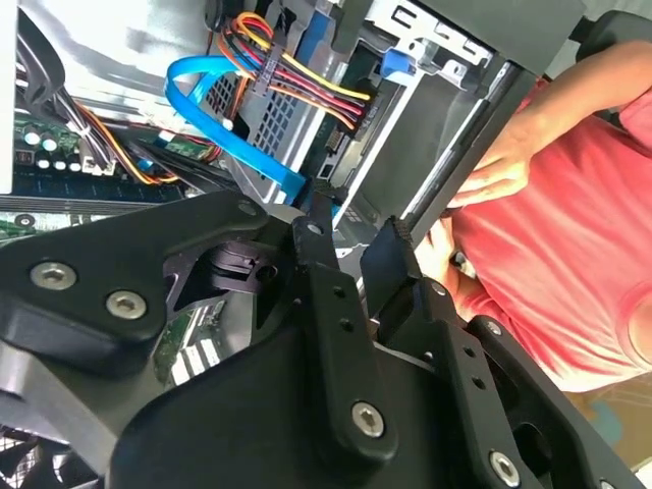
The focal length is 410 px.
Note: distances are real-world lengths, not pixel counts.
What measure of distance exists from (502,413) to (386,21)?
136mm

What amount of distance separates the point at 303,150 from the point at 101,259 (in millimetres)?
141

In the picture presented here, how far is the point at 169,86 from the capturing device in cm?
15.5

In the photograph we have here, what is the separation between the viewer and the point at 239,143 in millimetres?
149

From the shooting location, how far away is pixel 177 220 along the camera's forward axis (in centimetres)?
9.0

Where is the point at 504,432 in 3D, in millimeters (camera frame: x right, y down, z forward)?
(33, 34, 73)

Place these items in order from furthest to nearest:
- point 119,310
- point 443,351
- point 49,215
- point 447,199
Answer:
point 49,215 > point 447,199 > point 443,351 > point 119,310

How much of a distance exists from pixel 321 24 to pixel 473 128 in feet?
0.319

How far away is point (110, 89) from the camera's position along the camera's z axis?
273 mm

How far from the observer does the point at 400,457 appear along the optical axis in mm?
66

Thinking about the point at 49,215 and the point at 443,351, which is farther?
the point at 49,215

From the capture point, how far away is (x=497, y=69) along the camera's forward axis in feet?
0.647

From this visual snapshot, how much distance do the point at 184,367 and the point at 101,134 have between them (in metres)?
0.300

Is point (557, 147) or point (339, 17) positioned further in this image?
point (557, 147)

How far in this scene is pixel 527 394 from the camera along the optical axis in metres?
0.096

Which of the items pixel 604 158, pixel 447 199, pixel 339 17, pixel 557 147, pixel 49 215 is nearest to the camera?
pixel 339 17

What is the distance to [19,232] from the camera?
0.954 feet

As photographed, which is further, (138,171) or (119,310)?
(138,171)

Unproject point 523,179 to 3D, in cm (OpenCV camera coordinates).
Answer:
(24.4, -7.7, 49.3)

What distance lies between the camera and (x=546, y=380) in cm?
9.9

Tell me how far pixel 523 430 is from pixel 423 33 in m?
0.145

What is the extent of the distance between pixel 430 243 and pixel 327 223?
0.462 m

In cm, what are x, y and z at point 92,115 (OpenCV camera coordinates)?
(-12.4, -6.8, 21.5)
